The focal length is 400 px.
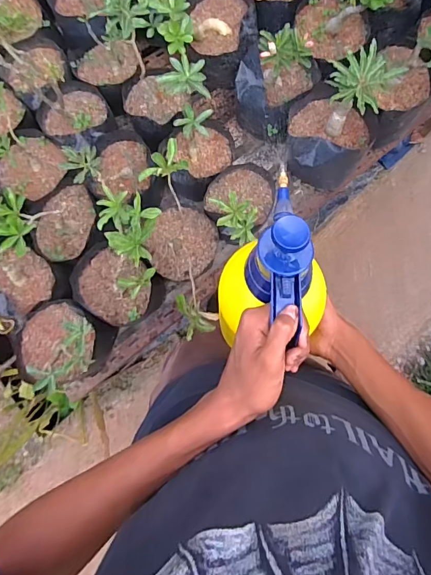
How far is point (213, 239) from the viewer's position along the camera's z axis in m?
0.877

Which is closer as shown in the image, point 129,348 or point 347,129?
point 347,129

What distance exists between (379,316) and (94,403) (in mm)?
1006

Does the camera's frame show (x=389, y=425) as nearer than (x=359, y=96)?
Yes

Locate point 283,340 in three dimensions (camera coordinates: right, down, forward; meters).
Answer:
(0.061, 0.035, 0.372)

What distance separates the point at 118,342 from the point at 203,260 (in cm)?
27.8

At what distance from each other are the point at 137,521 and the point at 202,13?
3.228 feet

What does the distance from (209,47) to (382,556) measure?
36.78 inches

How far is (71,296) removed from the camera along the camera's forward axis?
84.5 cm

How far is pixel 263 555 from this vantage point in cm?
29.2

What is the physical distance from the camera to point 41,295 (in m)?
0.878

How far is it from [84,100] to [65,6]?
244mm

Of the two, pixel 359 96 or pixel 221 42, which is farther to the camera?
pixel 221 42

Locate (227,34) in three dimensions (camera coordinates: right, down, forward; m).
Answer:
(0.028, -0.627, 0.863)

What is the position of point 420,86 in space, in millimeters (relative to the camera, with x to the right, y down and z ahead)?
(490, -484, 841)

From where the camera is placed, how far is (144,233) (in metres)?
0.652

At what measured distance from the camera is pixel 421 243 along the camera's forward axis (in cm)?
151.3

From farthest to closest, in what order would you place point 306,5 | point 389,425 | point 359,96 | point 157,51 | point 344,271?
point 344,271 > point 157,51 > point 306,5 > point 359,96 > point 389,425

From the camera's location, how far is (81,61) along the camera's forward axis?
2.856 ft

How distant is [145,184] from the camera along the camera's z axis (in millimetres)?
882

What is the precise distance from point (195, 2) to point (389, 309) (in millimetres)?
1233

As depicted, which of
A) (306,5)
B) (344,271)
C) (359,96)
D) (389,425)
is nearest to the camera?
(389,425)

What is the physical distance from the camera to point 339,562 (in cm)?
29.3
